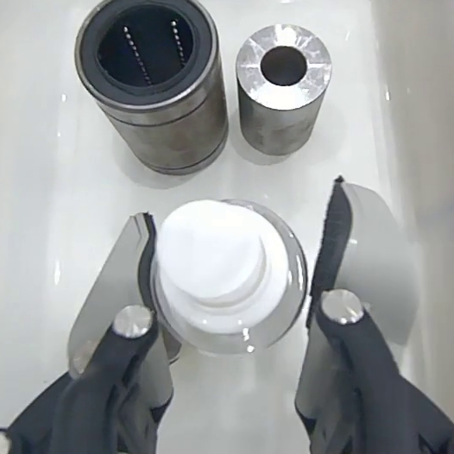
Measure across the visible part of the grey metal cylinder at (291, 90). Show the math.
Real size ≈ 3.5 cm
Edges: (237, 90), (325, 90)
Size in the image = 325 - 237 = 88 px
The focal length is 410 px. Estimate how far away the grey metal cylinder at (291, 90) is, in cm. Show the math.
Depth = focal length * real size / size in the image = 410 * 3.5 / 88 = 16.3 cm
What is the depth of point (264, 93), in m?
0.16
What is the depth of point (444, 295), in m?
0.17
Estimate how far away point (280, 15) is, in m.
0.23
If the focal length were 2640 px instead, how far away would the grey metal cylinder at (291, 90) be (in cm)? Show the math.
Depth = focal length * real size / size in the image = 2640 * 3.5 / 88 = 105.0 cm
